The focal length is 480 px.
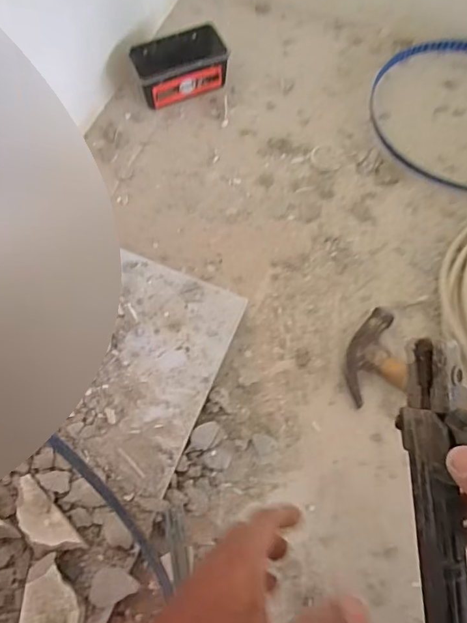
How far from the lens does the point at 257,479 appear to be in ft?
1.719

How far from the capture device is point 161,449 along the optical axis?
1.665 ft

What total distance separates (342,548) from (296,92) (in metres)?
0.625

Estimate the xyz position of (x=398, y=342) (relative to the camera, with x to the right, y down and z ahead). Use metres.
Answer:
(0.201, 0.038, 0.590)

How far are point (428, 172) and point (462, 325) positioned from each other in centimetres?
24.5

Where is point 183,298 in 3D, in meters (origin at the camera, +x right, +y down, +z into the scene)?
(-0.059, -0.016, 0.573)

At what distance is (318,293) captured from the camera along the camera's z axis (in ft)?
1.993

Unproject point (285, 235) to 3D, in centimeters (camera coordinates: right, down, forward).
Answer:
(6.9, -10.1, 64.1)

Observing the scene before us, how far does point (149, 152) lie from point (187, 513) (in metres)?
0.489

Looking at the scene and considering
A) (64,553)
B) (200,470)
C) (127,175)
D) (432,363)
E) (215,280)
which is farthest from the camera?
(127,175)

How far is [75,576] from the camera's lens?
1.514ft

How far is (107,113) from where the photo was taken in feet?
2.391

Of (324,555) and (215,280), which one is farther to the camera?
(215,280)

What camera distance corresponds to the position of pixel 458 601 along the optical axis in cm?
29.9

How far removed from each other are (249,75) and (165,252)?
1.083 ft

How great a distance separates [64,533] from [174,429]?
5.55 inches

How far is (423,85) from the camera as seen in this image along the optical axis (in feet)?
2.438

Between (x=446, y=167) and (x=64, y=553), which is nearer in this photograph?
(x=64, y=553)

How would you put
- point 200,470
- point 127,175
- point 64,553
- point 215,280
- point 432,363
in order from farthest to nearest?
point 127,175
point 215,280
point 200,470
point 64,553
point 432,363

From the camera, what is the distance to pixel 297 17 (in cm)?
80.1

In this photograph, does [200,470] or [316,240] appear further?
[316,240]

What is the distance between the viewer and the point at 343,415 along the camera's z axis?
54.6cm

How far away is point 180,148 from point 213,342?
0.315m
